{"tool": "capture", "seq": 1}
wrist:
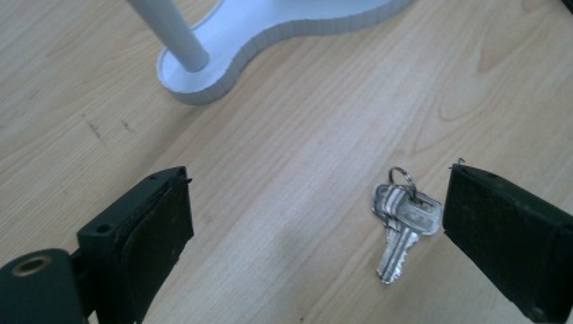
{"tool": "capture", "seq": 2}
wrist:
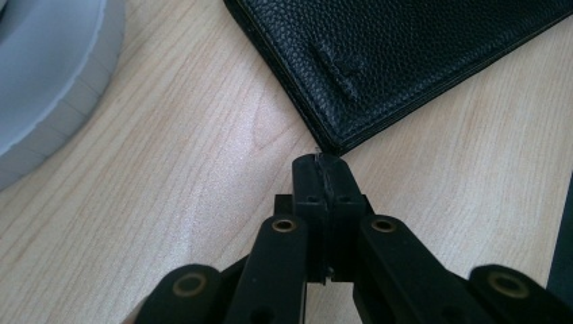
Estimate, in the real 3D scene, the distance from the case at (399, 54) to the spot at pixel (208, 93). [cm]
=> ~8.2cm
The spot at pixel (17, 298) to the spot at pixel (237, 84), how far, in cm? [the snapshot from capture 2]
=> ~10.9cm
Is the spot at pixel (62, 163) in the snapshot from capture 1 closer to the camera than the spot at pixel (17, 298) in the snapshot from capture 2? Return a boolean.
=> false
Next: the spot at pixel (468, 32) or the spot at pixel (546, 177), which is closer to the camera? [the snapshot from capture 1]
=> the spot at pixel (546, 177)
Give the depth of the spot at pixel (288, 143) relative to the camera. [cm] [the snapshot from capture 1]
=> ~19.3cm
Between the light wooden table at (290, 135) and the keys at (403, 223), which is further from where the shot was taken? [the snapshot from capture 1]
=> the light wooden table
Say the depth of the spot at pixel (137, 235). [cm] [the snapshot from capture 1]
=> ~6.8cm
